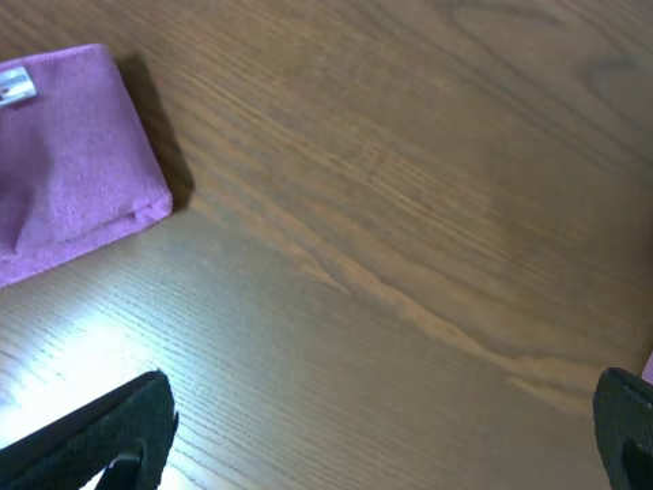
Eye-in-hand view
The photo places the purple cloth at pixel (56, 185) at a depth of 290 millimeters.
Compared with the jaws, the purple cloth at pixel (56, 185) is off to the left.
